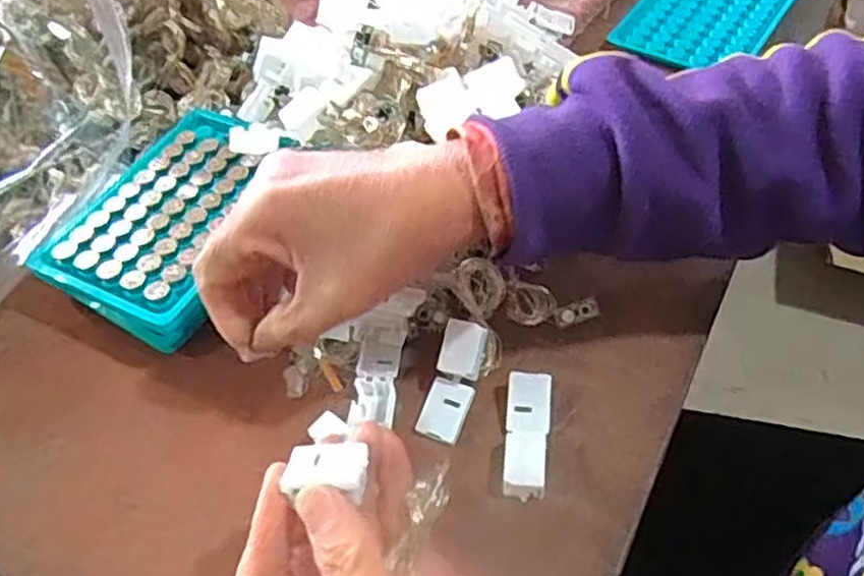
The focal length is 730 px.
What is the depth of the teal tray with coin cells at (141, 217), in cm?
39.6
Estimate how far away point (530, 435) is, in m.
0.315
